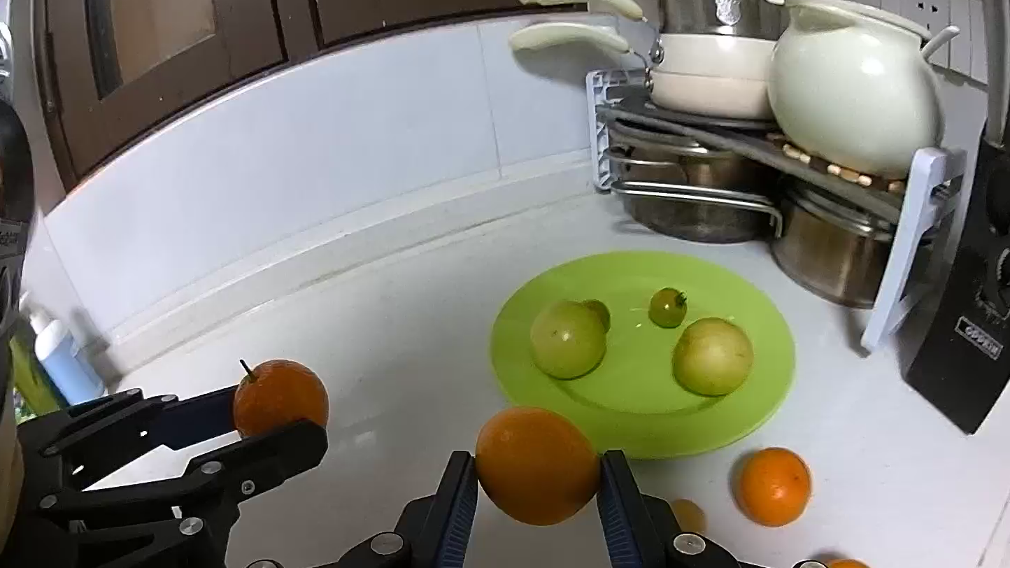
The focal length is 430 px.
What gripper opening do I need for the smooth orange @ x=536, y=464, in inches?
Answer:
Around 1.4 inches
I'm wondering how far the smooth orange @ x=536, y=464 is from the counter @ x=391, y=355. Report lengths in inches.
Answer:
Around 10.3 inches
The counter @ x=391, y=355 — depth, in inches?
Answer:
Around 13.4 inches
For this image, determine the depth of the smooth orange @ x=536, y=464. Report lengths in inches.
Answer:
Around 4.2 inches
